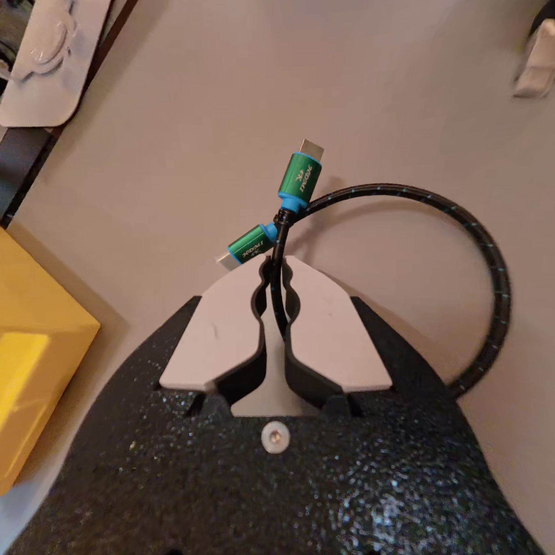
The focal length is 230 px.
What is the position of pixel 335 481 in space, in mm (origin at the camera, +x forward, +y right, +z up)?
(43, 11, -38)

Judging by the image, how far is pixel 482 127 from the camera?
5.79 inches

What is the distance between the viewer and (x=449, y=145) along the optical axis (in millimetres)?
151

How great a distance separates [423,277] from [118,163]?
302 millimetres

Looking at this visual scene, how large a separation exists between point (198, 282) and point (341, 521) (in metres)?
0.177

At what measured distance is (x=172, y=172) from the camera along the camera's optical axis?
0.221 m

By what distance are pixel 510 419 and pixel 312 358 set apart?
13.4cm

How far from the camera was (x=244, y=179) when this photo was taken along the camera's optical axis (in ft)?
0.642

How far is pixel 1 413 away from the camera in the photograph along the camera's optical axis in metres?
0.166

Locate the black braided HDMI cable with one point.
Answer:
[486, 255]

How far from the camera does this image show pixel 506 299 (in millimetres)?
126

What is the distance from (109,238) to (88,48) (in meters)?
0.250

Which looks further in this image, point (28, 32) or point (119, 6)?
point (28, 32)

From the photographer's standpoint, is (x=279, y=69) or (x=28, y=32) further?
(x=28, y=32)

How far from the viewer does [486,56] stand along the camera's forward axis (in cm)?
15.2

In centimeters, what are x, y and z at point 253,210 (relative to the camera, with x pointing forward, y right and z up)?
(18.9, -2.0, 5.5)

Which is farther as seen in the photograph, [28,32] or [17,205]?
[28,32]

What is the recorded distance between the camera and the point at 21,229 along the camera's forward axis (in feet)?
0.920
